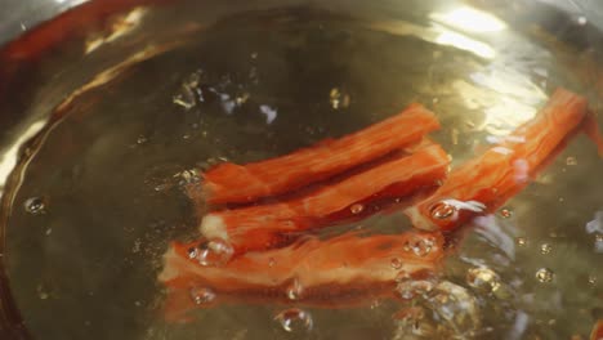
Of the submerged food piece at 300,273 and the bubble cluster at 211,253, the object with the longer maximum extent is the submerged food piece.
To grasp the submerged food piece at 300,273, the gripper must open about 1.8 centimetres.
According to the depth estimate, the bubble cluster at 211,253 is 31.6 centimetres from the camera.
